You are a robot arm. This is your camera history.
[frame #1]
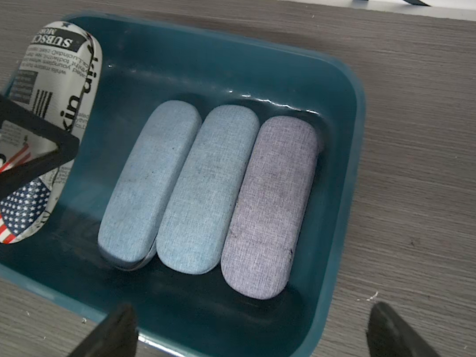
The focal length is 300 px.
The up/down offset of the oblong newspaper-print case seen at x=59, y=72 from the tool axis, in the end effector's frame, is 32mm up.
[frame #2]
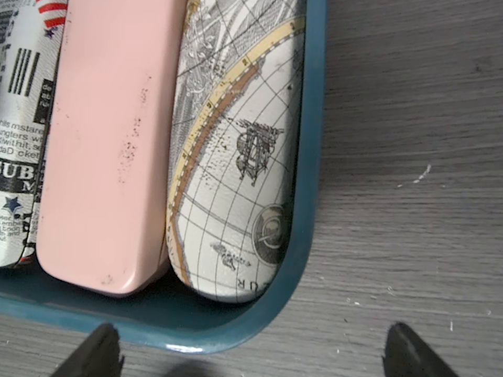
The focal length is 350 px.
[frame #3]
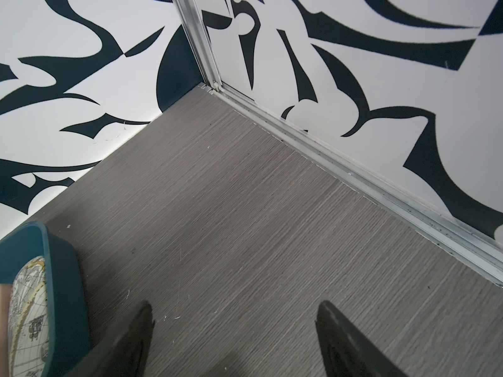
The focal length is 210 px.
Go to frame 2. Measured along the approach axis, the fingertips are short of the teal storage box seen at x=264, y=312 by 26mm.
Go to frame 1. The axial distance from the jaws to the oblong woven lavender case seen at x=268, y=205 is 143mm.
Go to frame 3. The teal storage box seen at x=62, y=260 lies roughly 340mm from the fingertips.
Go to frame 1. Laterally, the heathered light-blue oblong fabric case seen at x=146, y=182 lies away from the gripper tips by 106mm left.
